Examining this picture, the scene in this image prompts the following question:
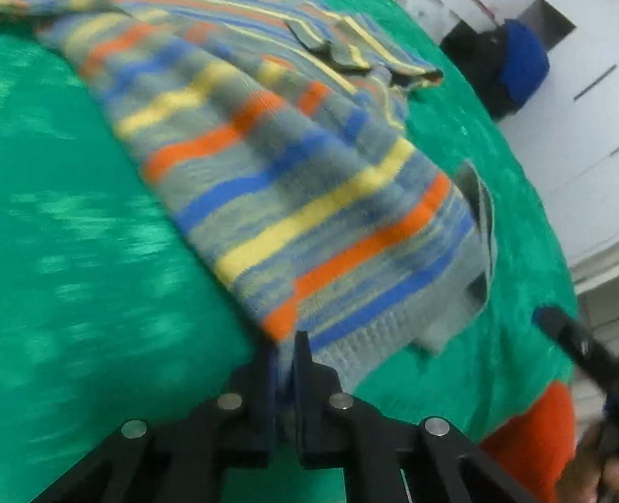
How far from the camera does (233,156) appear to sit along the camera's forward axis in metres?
0.132

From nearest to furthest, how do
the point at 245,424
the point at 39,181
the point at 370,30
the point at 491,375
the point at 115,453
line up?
1. the point at 115,453
2. the point at 245,424
3. the point at 39,181
4. the point at 491,375
5. the point at 370,30

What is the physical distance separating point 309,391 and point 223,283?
5.8 cm

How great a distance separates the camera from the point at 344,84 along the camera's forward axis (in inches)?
7.71

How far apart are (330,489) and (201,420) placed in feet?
0.345

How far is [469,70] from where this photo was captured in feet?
4.691

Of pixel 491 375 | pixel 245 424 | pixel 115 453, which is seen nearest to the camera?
pixel 115 453

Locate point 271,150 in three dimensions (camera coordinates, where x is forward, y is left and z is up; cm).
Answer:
(13.5, 1.7, 4.6)

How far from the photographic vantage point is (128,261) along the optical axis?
10.8 centimetres

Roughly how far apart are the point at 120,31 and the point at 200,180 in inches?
5.21

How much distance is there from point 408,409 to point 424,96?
0.351 meters

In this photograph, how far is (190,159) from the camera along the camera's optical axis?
0.402 ft

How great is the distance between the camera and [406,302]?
0.449ft

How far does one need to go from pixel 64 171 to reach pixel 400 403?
0.208m

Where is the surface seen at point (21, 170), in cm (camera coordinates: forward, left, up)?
(9.2, 13.0, 3.9)

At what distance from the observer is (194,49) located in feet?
0.456

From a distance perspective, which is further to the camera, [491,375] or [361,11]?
[361,11]

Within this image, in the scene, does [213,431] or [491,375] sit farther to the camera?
[491,375]

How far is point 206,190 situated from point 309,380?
84 mm

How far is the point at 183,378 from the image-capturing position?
0.105 meters

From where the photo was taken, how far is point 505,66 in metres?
1.324

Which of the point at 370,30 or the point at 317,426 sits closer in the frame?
the point at 317,426

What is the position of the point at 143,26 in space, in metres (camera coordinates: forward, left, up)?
(0.139, 0.102, 0.148)
